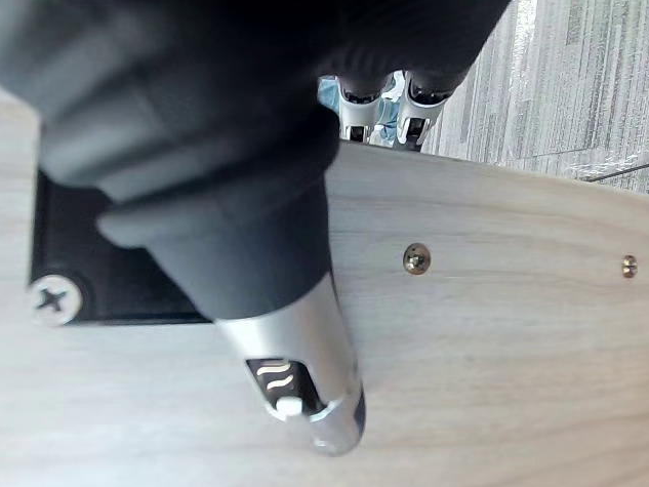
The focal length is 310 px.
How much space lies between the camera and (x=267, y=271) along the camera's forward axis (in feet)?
0.221

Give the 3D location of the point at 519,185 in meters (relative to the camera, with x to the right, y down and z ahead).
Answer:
(0.073, -0.022, 0.119)

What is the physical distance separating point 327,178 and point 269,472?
9.2 centimetres

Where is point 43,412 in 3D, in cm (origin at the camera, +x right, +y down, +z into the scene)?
(-7.2, 4.3, 7.5)

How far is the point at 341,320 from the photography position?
0.312 ft

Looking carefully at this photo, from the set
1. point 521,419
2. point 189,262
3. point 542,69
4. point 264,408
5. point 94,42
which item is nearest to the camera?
point 94,42

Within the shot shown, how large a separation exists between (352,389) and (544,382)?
0.085 meters

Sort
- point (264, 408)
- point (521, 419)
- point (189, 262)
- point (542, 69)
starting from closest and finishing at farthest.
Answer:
point (189, 262) < point (264, 408) < point (521, 419) < point (542, 69)

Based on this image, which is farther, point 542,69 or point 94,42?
point 542,69

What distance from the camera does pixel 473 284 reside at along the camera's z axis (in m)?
0.115

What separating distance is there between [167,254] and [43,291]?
0.149 ft

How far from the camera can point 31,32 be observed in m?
0.037

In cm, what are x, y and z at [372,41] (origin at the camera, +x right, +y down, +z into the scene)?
(1.0, -4.1, 6.5)

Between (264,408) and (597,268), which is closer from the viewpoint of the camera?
(264,408)

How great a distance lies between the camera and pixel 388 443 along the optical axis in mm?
103

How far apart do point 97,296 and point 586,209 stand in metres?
0.177

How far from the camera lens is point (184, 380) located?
0.086 meters

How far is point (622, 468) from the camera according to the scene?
134 mm

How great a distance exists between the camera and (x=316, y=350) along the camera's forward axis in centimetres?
8.2

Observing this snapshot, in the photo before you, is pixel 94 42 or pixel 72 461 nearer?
pixel 94 42

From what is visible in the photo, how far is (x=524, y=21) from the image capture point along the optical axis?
2.743 feet

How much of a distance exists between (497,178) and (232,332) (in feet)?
0.348

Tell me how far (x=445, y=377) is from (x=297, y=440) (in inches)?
2.18
